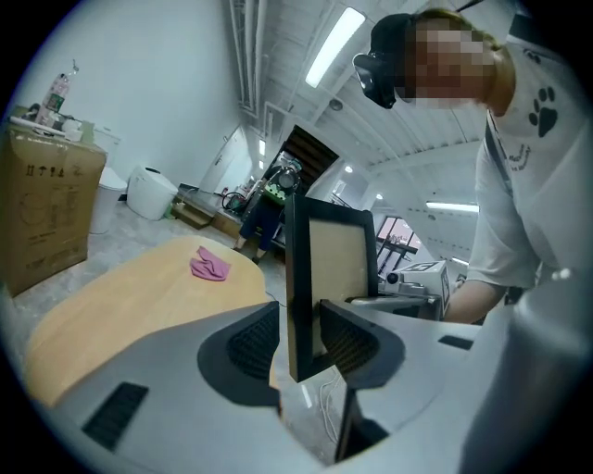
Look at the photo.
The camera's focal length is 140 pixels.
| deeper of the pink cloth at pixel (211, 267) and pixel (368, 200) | Pixel (368, 200). |
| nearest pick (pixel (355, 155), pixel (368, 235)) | Pixel (368, 235). |
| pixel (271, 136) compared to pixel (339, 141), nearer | Pixel (339, 141). |
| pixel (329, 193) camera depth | 2.97m. |
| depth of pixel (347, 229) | 0.13m. |
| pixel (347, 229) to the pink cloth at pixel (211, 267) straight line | 0.56m. |
